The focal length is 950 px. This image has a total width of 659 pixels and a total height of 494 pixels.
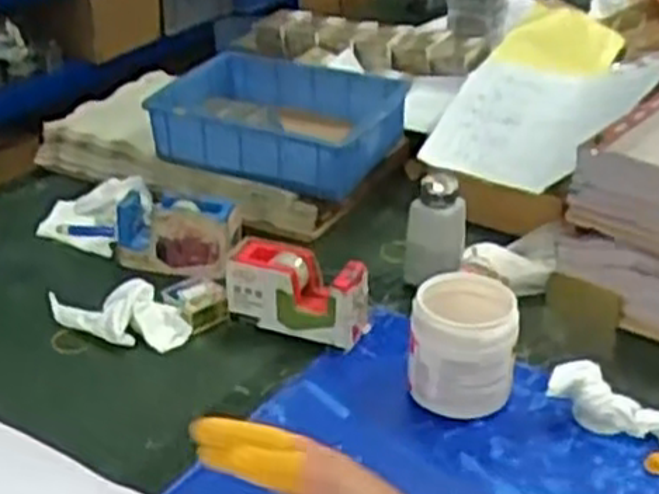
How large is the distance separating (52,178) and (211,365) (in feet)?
1.487

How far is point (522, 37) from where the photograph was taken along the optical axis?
53.81 inches

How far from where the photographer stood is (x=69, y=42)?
2326 millimetres

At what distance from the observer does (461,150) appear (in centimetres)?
117.9

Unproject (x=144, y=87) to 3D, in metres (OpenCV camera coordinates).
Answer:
(-0.270, -0.232, 1.386)

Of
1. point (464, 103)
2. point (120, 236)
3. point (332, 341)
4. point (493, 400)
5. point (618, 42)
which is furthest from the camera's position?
point (618, 42)

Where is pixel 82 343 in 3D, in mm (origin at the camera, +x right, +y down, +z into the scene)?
(-248, 97, 953)

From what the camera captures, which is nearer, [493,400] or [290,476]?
[290,476]

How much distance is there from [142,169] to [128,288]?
26.8cm

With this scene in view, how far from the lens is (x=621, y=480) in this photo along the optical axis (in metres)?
0.812

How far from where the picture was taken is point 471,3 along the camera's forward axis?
1.590 metres

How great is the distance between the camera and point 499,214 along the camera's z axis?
1160mm

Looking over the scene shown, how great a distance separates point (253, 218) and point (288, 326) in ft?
0.726

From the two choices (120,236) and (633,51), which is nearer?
(120,236)

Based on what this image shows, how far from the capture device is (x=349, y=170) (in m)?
1.159

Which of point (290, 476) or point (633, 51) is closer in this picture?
point (290, 476)

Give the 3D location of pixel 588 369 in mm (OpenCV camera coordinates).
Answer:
(232, 111, 859)

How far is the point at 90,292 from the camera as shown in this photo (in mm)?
1006

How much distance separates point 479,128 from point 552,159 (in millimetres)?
101

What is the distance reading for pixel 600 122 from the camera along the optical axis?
1.167 m

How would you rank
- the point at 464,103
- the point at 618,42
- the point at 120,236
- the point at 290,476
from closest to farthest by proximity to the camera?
the point at 290,476, the point at 120,236, the point at 464,103, the point at 618,42

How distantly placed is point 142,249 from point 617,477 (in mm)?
552

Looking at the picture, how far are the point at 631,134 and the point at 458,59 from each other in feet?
1.361
